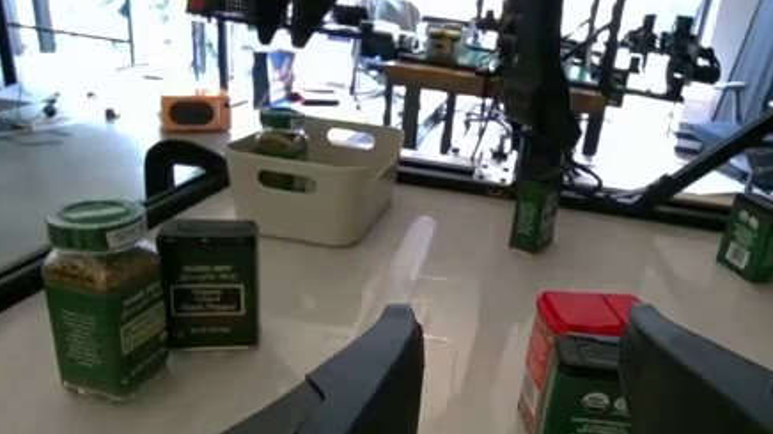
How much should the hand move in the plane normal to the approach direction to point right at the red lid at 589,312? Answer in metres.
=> 0.058 to the right and 0.095 down
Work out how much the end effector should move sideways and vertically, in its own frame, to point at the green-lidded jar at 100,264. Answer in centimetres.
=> 22.5 to the left and 7.3 down
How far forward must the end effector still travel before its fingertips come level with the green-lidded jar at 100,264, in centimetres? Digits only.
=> 20.9
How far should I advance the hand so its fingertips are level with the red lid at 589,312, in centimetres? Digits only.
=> 19.4
